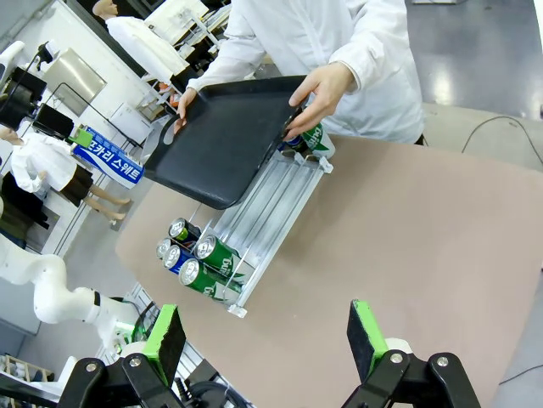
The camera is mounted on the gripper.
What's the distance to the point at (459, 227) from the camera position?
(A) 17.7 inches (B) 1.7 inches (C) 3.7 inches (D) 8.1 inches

(A) 17.7 inches

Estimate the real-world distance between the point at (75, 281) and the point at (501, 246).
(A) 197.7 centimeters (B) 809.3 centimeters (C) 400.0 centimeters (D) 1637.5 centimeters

(C) 400.0 centimeters

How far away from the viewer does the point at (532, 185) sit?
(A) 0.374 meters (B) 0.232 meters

(A) 0.374 meters

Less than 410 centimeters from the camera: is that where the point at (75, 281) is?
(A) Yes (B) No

(A) Yes

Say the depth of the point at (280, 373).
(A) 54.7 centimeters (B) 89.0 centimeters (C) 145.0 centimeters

(A) 54.7 centimeters

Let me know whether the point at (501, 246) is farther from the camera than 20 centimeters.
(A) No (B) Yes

(B) Yes

